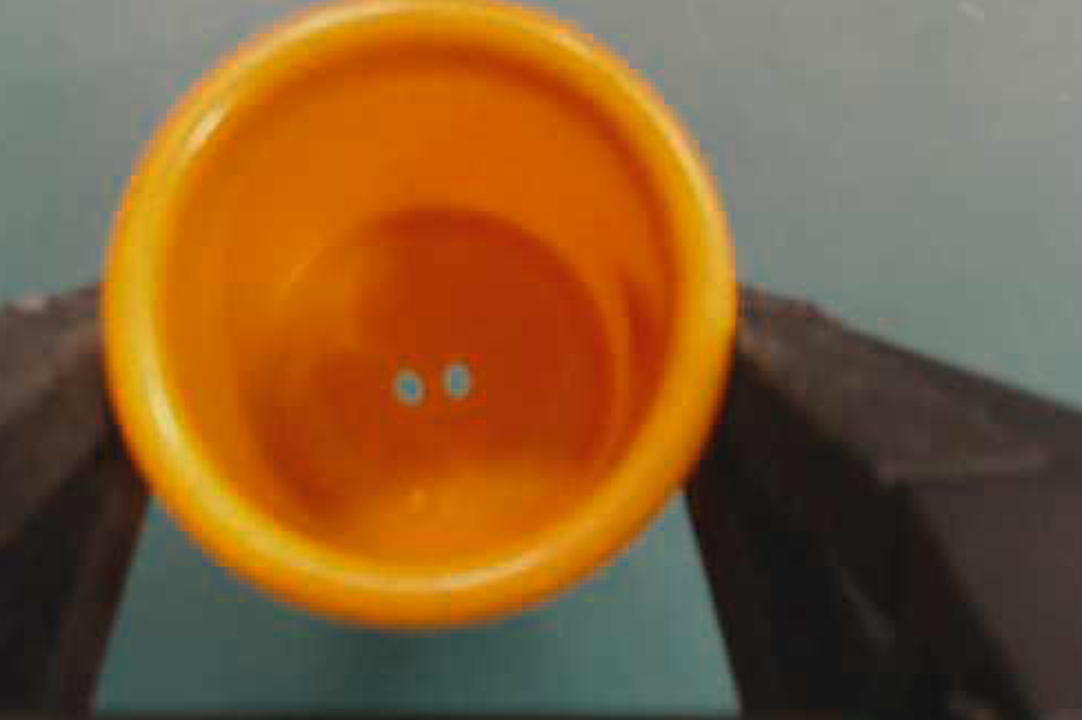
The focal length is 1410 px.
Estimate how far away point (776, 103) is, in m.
0.225
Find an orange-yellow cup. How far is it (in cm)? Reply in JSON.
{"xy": [423, 281], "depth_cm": 15.8}
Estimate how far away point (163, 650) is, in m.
0.202
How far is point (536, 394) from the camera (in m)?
0.156
